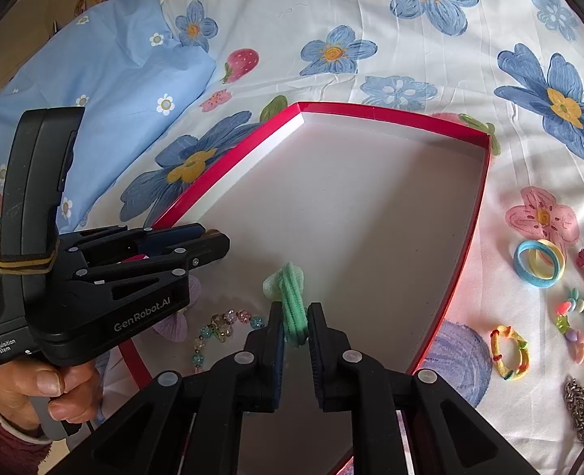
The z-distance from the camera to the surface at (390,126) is 0.208 m.
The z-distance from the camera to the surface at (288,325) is 0.106 m.
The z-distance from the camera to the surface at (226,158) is 0.224 m.
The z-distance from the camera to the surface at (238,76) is 0.474 m.
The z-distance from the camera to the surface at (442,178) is 0.164 m.
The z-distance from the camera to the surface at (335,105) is 0.235 m.
